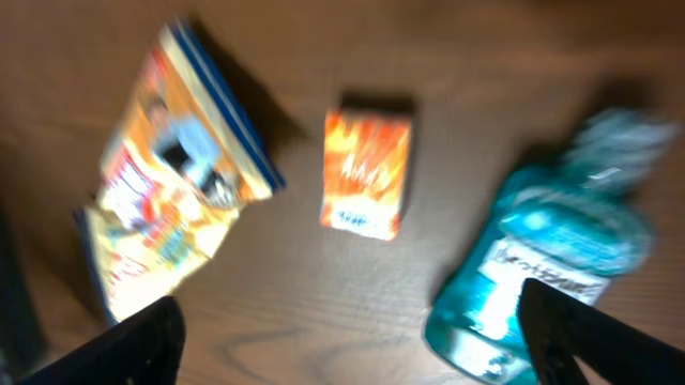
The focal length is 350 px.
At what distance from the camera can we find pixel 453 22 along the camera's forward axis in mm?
198

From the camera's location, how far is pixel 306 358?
30.1 cm

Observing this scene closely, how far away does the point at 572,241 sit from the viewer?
171 mm

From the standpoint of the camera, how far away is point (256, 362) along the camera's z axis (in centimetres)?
32.0

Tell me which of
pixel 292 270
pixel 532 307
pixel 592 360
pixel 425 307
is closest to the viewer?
pixel 592 360

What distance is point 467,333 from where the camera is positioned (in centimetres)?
20.4

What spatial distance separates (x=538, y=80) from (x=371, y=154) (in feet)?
0.333

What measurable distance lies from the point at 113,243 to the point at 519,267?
0.292 meters

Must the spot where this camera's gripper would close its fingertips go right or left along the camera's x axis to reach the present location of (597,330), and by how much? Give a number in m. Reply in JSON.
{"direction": "right", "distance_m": 0.050}

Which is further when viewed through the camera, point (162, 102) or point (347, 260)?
point (347, 260)

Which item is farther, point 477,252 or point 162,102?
point 162,102

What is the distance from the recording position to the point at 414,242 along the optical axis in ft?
0.792

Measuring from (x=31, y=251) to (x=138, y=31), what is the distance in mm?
293

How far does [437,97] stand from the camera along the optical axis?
211mm

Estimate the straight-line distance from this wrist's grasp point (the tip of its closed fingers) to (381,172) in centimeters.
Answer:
12.2

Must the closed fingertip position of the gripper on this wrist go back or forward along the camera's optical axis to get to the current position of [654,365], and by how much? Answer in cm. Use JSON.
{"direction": "back", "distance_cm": 3.9}

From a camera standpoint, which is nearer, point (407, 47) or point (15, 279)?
point (407, 47)

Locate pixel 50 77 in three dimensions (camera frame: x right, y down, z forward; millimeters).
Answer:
(-257, -101, 306)

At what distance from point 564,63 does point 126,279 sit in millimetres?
320

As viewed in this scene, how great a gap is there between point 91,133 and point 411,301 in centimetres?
31.0

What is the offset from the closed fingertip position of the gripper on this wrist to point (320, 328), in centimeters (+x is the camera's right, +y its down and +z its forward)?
(-1.5, 8.0, 19.2)

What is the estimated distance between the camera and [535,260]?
0.181m

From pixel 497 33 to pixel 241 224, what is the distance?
22.3cm

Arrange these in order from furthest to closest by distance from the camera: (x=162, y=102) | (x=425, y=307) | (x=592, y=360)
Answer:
(x=425, y=307) > (x=162, y=102) > (x=592, y=360)

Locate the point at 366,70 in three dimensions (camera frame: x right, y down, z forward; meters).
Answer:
(0.017, -0.077, 0.220)

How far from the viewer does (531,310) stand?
89 mm

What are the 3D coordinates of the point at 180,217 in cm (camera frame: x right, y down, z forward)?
(-12.0, 2.0, 26.1)
